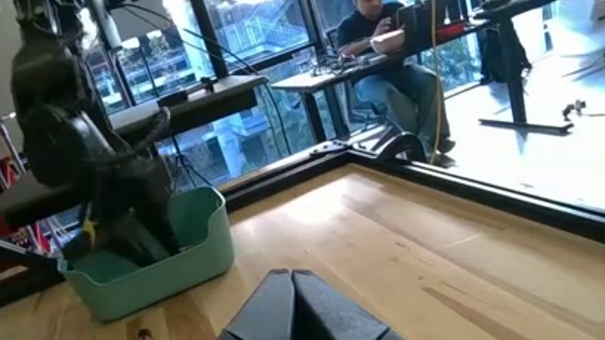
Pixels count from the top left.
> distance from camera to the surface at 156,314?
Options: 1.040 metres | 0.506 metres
0.506 metres
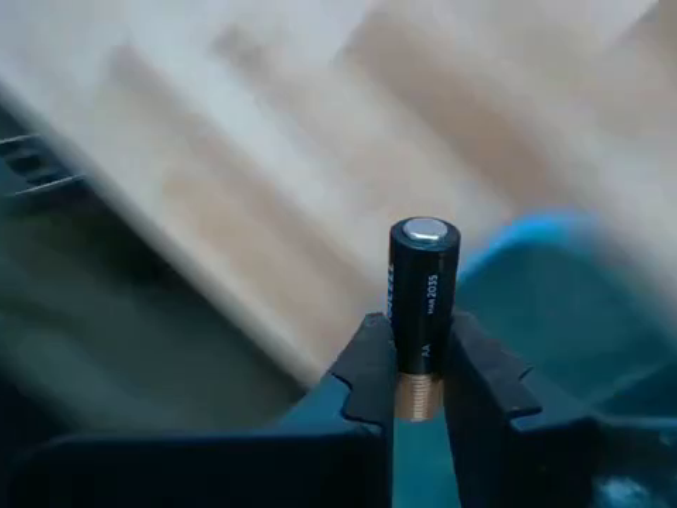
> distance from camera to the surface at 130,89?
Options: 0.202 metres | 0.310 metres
0.310 metres
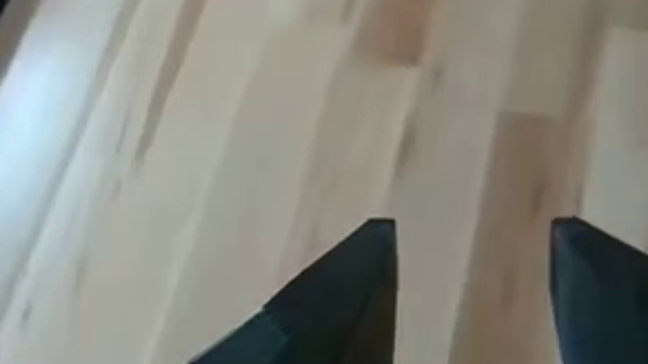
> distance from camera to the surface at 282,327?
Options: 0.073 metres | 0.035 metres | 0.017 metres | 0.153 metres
0.073 metres
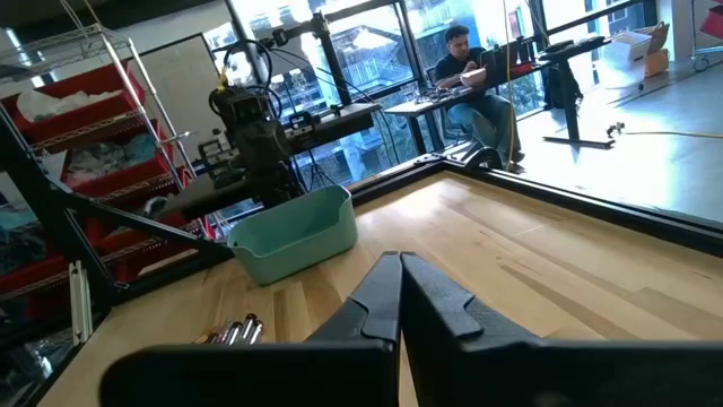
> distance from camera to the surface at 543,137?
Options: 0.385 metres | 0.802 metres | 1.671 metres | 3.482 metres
3.482 metres
